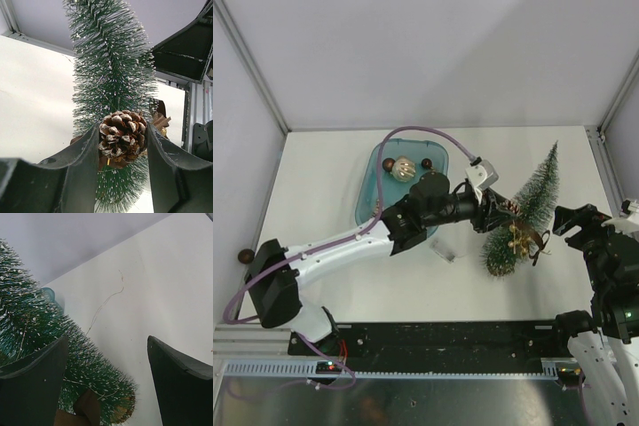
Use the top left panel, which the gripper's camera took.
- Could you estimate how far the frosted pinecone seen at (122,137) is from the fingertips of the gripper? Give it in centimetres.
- 2.2 centimetres
